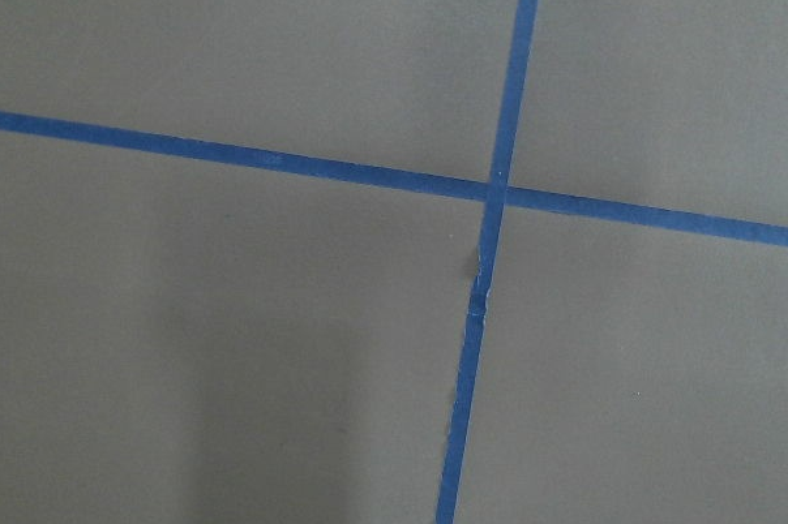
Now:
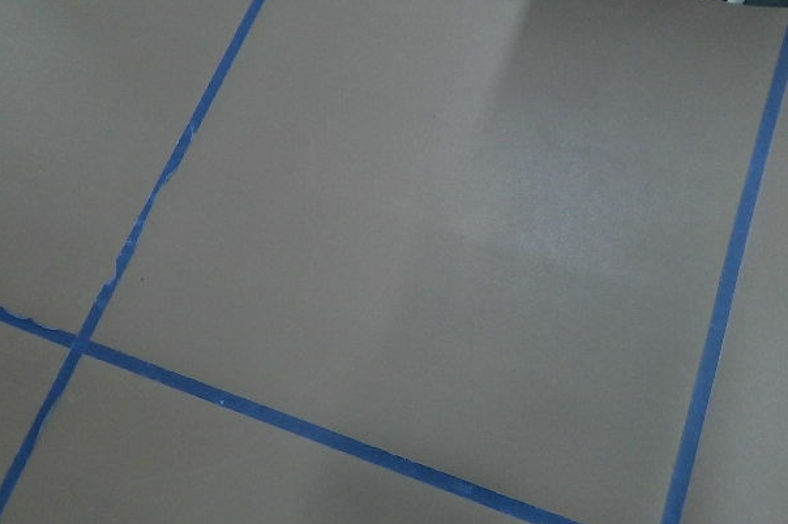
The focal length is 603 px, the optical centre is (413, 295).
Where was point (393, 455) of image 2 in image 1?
[185, 140]
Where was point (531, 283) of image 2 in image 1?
out of view
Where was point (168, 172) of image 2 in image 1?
out of view
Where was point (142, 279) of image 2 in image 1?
out of view
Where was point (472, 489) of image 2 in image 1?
[282, 159]
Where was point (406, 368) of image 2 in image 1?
[178, 34]
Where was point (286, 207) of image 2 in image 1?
out of view
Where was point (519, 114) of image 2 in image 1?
out of view
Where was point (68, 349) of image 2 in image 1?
out of view
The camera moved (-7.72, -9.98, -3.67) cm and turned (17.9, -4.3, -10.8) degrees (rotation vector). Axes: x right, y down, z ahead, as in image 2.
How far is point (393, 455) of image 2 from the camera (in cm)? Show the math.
Match in image 1: (185, 140)
Lens distortion: small
With the camera's turn undone = (185, 140) rotated by (-17.9, 4.3, 10.8) degrees = (257, 299)
Shift in y = 299 - 455 = -156 px
Pixels from centre = 299 - 295 = 4 px
Depth = (focal length · move down - pixels from centre · move ahead) / shift = (603 · (-9.98) - 4 · (-3.67)) / (-156) = (-6017.94 - (-14.68)) / (-156) = -6003.26 / (-156) = 38.5 cm
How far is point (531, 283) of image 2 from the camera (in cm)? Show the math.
Match in image 1: out of view, so can't triangulate
Depth by eye ≈ 40.6 cm
